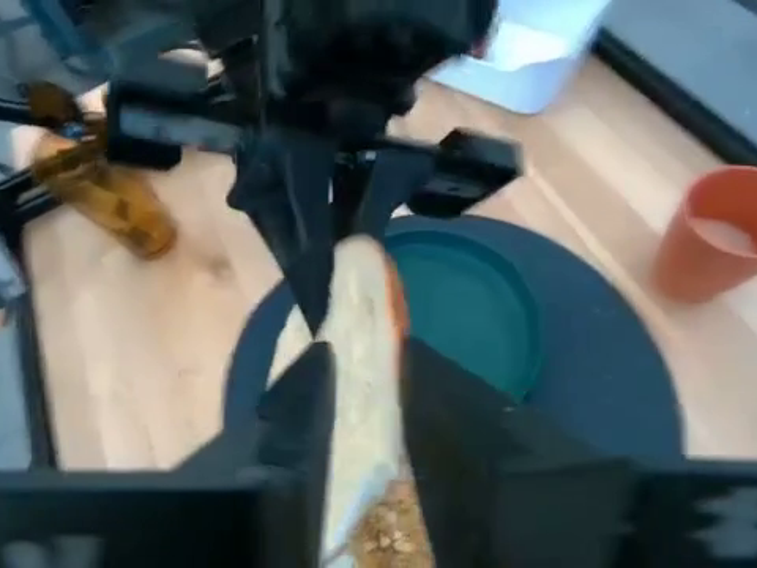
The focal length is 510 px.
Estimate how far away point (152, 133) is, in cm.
20.6
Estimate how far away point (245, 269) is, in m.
0.556
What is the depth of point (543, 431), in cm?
6.7
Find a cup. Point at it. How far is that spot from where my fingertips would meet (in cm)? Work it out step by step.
Where the fingertips would meet: at (358, 368), depth ≈ 10.9 cm
Cup: at (742, 226), depth ≈ 41.0 cm
Forward = object depth − fingertip depth = 41.0 − 10.9 = 30.1 cm
Right of the fingertips ≈ 33.9 cm
Down from the fingertips ≈ -6.2 cm
Straight-line distance = √(forward² + right² + down²) = √(30.1² + 33.9² + (-6.2)²) = 45.8 cm
